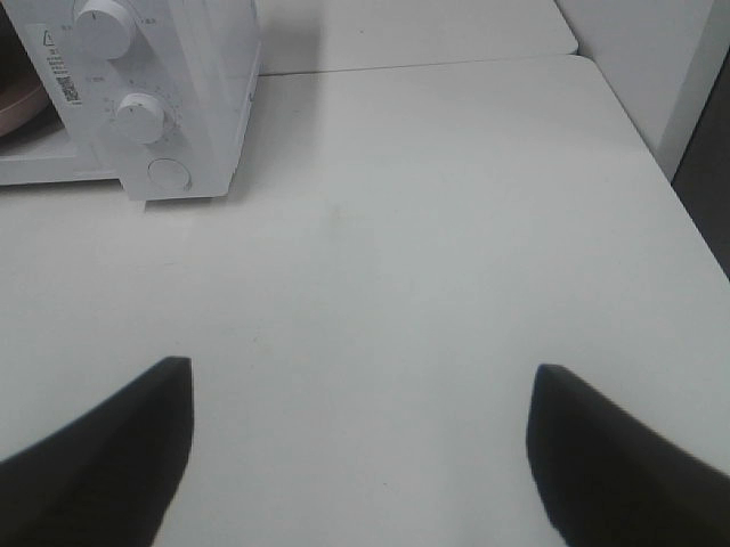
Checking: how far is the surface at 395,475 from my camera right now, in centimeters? ~35.0 centimeters
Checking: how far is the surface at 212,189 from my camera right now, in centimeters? ~52.1 centimeters
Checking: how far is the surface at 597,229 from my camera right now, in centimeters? ~48.3 centimeters
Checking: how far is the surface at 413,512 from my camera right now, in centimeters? ~33.4 centimeters
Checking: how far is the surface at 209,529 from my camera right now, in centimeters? ~33.8 centimeters
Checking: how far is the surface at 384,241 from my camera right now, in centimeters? ~49.2 centimeters
